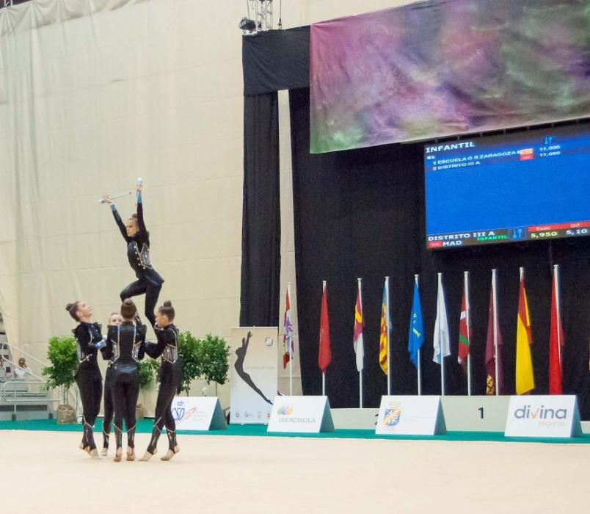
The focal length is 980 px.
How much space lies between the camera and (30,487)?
5984mm

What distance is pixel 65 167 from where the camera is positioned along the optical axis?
64.5 feet

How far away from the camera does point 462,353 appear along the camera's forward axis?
45.5 feet

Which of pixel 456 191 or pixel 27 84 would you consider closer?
pixel 456 191

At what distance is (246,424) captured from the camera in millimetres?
15227

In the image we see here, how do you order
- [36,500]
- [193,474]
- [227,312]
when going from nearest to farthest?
[36,500] → [193,474] → [227,312]

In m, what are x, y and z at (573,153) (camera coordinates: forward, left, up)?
(13.35, -3.78, 1.40)

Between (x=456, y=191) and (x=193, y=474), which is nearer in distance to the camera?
(x=193, y=474)

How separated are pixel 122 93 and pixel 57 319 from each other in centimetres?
464

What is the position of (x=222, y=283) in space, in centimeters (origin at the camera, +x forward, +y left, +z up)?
(1761, 129, -48)

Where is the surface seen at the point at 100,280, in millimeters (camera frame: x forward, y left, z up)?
(19031, 3752, -447)

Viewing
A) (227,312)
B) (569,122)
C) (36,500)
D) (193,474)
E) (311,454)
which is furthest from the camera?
(227,312)

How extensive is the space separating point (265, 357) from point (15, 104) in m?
8.67

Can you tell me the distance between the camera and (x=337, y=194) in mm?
15930

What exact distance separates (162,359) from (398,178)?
788cm

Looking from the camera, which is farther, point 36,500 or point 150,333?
point 150,333

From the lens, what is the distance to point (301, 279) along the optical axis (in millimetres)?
16172

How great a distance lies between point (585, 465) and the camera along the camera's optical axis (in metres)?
7.36

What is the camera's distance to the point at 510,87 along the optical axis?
13.7m

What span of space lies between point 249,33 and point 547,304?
276 inches

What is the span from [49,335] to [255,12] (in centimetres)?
771

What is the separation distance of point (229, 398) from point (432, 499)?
12.4 meters

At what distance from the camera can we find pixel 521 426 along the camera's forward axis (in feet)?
38.0
